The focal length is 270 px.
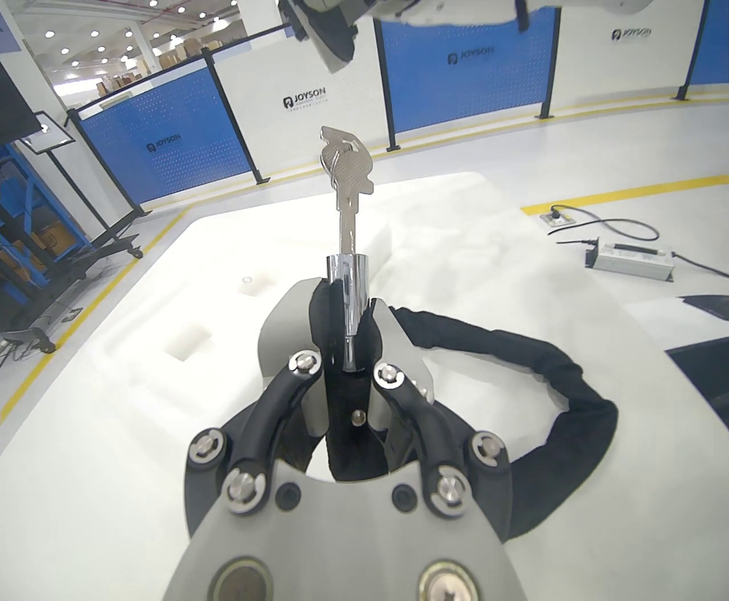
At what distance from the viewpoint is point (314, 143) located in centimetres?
267.5

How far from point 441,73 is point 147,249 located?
113.31 inches

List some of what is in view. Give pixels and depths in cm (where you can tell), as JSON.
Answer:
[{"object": "black sleeved chain", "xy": [570, 398]}, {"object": "key", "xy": [347, 188], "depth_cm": 11.2}, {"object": "chrome lock cylinder", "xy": [347, 271], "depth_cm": 11.1}]

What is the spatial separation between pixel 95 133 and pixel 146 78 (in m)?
0.818

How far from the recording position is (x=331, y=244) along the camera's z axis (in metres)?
0.336

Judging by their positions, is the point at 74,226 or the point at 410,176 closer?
the point at 410,176

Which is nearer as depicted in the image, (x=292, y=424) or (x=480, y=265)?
(x=292, y=424)

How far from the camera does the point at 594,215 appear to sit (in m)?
1.265

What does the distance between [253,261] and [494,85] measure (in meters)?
2.991

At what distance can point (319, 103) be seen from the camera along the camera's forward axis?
2.415 m

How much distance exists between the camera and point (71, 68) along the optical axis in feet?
9.374

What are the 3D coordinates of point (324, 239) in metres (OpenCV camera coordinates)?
(-0.031, -0.083, 0.347)

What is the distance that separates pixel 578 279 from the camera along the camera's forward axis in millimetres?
265

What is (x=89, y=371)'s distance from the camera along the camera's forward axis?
29.2cm

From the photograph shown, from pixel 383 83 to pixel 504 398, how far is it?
2857 mm

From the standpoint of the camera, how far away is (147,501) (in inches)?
7.13

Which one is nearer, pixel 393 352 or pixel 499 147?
pixel 393 352

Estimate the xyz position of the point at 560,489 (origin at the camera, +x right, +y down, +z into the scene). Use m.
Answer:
(0.114, 0.099, 0.138)
